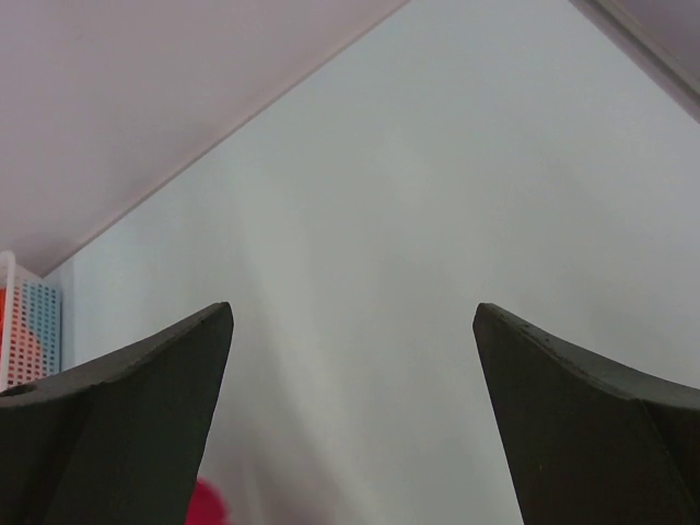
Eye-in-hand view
| depth to the red shirt at (x=202, y=506) | 39.0 centimeters |
| excess range of the spot at (x=440, y=50) relative to the spot at (x=93, y=405) | 46.1 centimeters |
| distance the spot at (x=516, y=243) to the red shirt at (x=202, y=506) | 38.9 centimeters |
| camera range to the spot at (x=516, y=243) | 42.2 centimeters |
| estimated depth of the spot at (x=135, y=126) | 63.0 centimeters |
| less depth (the spot at (x=287, y=223) vs the spot at (x=420, y=450)) | the spot at (x=420, y=450) |
| the spot at (x=440, y=50) / the spot at (x=420, y=450) distance | 46.7 centimeters |
